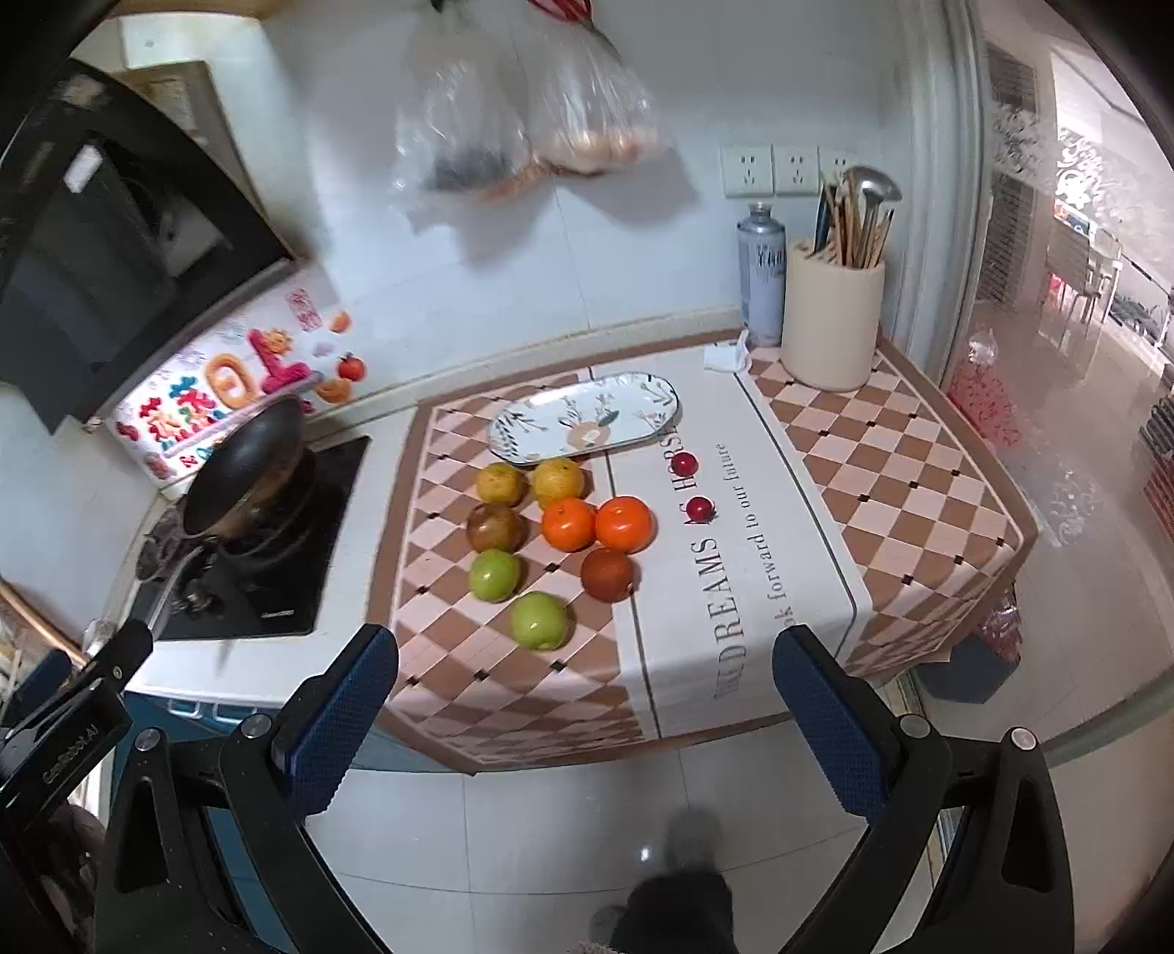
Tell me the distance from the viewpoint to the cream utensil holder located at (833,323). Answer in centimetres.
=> 52.5 centimetres
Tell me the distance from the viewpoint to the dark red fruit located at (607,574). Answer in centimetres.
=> 44.3 centimetres
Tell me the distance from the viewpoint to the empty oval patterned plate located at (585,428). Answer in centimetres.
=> 64.9 centimetres
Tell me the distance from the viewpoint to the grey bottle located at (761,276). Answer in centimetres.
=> 61.5 centimetres
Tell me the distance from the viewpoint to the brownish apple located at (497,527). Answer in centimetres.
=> 50.7 centimetres
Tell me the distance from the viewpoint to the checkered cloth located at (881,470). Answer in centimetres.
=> 49.5 centimetres
